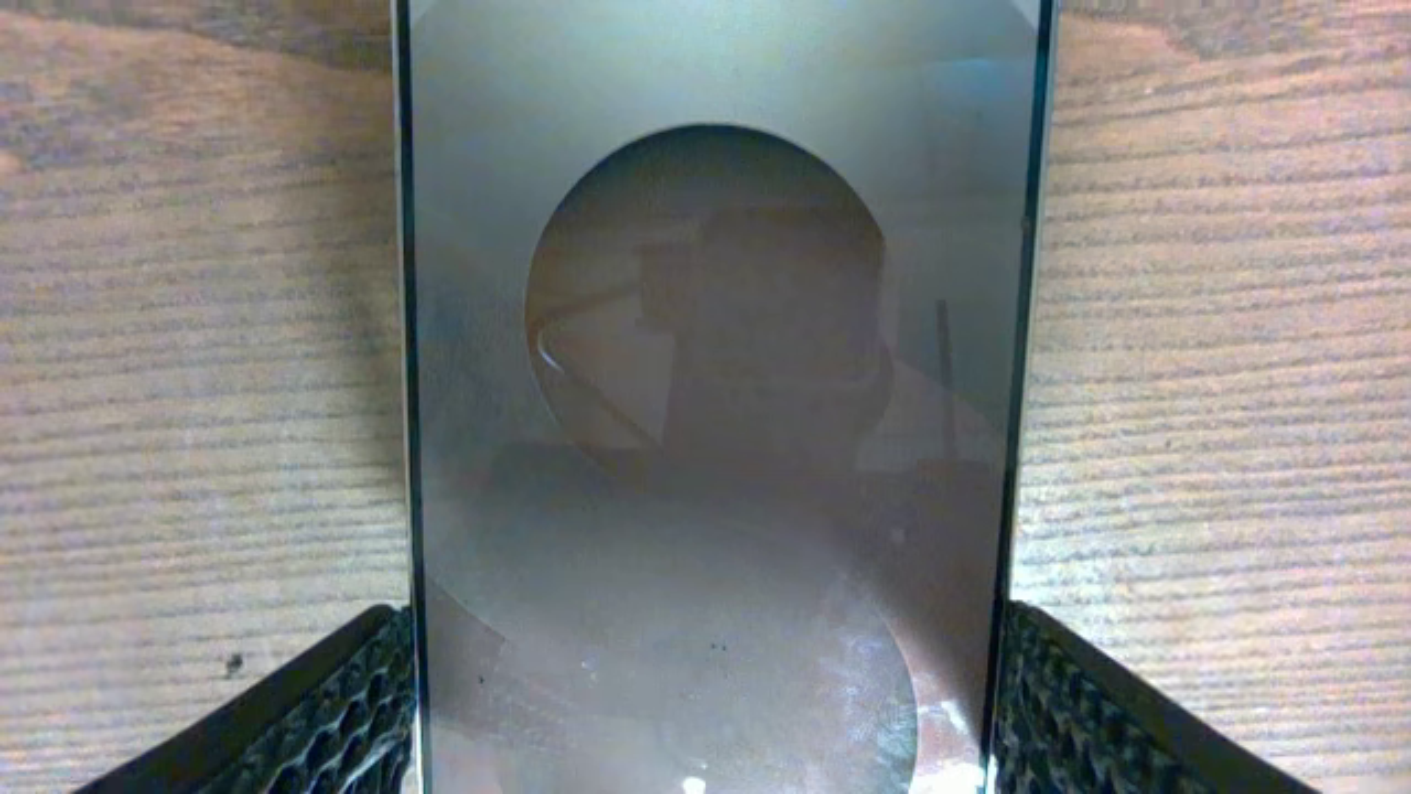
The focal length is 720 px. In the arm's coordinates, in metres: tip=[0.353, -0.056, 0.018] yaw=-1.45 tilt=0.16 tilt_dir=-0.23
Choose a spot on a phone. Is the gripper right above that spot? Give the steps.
Phone: pixel (706, 331)
Spot straight below the gripper: (702, 635)
Error right in the image ≈ 0.001 m
Error up in the image ≈ 0.041 m
Image right, in the arm's axes = (cos(yaw), sin(yaw)) = (cos(-1.45), sin(-1.45)) = (0.121, -0.993)
Image up, in the arm's axes = (-sin(yaw), cos(yaw)) = (0.993, 0.121)
Move = error right × image right + error up × image up = 0.001 × (0.121, -0.993) + 0.041 × (0.993, 0.121) = (0.041, 0.004) m
Goal = tip + move = (0.353, -0.056) + (0.041, 0.004) = (0.394, -0.052) m
Distance to move = √(0.041² + 0.004²) = 0.041 m
Lined up (within 0.02 m)? 0.041 ≥ 0.02, so no
